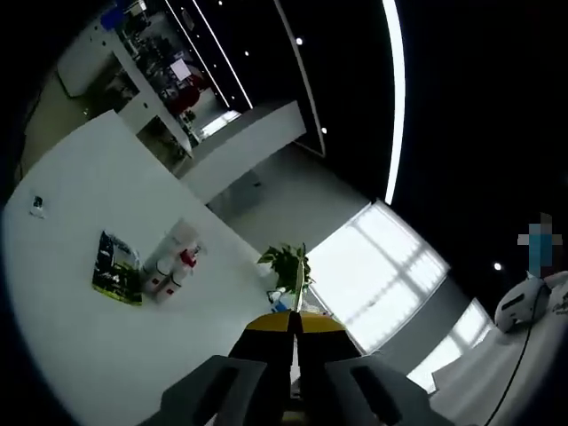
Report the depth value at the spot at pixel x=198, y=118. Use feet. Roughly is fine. 16
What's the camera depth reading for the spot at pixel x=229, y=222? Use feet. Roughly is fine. 10
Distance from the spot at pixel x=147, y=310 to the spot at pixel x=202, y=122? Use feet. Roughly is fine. 22
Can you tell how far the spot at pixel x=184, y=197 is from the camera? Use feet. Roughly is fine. 3
